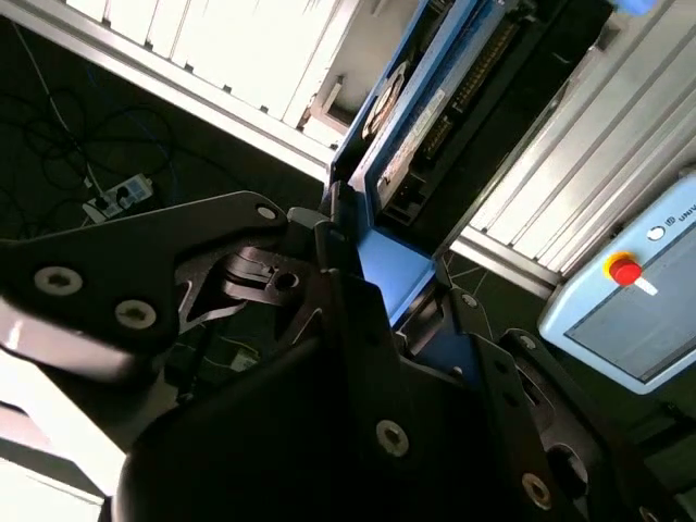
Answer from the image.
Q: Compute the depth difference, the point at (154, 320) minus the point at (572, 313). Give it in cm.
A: -45.0 centimeters
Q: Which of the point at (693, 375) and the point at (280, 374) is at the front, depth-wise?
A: the point at (280, 374)
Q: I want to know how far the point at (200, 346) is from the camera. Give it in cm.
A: 160.4 centimeters
